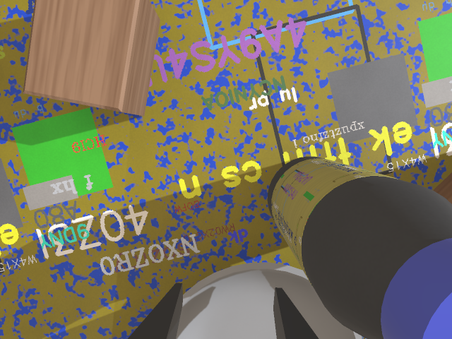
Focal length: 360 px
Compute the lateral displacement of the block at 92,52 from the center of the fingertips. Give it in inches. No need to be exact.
Left 2in

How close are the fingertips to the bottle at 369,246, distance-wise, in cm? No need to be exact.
9cm

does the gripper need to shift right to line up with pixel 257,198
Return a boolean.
True

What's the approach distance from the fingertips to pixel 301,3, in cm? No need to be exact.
6cm

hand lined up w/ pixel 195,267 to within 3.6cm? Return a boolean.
True

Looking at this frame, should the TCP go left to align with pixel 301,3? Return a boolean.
False

